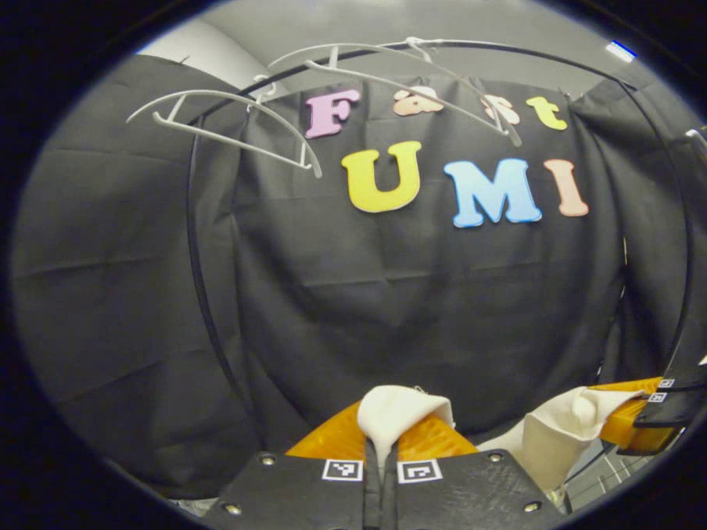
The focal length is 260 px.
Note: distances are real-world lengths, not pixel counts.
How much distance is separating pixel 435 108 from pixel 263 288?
109.1 cm

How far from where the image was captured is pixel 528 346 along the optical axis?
0.671 meters

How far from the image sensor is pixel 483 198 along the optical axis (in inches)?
30.05

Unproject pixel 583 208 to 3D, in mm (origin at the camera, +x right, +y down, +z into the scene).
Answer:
(847, -255, 613)

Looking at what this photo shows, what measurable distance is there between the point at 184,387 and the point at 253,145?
1172 mm

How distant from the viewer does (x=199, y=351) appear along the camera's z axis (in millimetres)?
683

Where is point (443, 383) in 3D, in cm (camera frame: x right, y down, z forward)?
(31.1, 47.9, 75.3)

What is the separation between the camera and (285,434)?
804 mm

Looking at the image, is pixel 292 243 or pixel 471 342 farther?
pixel 292 243

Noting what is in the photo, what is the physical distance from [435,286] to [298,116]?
109.8cm

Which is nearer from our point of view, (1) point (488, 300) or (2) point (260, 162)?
(1) point (488, 300)

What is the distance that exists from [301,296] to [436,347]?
50.5 centimetres

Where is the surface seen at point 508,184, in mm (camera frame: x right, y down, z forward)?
(550, -337, 734)

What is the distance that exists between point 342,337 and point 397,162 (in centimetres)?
75.1

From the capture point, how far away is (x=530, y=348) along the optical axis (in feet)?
2.190

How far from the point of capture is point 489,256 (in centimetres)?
74.0

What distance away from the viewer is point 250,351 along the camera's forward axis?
33.84 inches

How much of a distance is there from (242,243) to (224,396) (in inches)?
26.02

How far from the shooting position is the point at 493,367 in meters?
0.707

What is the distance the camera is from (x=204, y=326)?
73.1 centimetres
